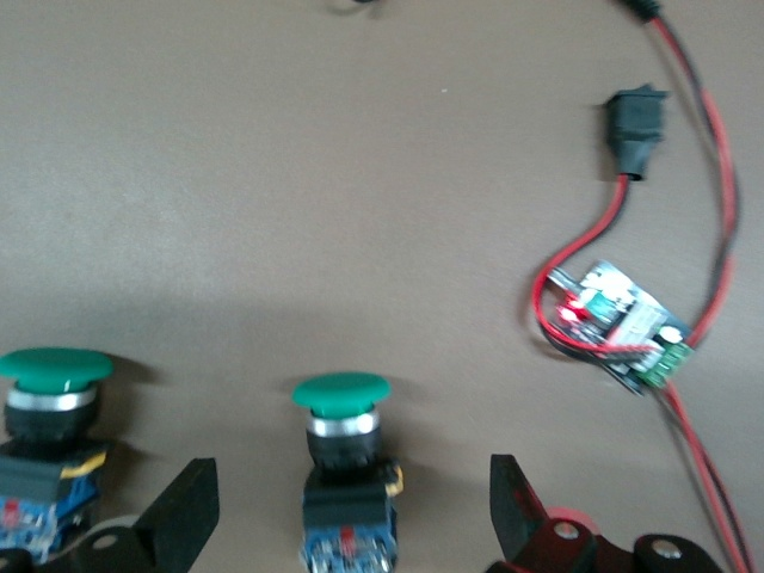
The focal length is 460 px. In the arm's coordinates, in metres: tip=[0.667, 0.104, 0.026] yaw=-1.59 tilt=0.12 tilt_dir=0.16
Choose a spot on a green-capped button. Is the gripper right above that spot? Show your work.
Green-capped button: pixel (344, 472)
Where the gripper would land: (359, 455)
Offset right in the image ~ -0.007 m
Offset up in the image ~ -0.007 m
Image right, in the arm's axes = (cos(yaw), sin(yaw)) = (cos(-1.59), sin(-1.59)) = (-0.019, -1.000)
Image up, in the arm's axes = (-sin(yaw), cos(yaw)) = (1.000, -0.019)
Move = offset right * image right + offset up * image up = -0.007 * (-0.019, -1.000) + (-0.007) * (1.000, -0.019) = (-0.007, 0.007) m
Goal = tip + move = (0.667, 0.104) + (-0.007, 0.007) = (0.660, 0.111) m
Length of the move = sqrt((-0.007)**2 + 0.007**2) = 0.010 m
Lined up (within 0.02 m)? 0.010 < 0.02, so yes
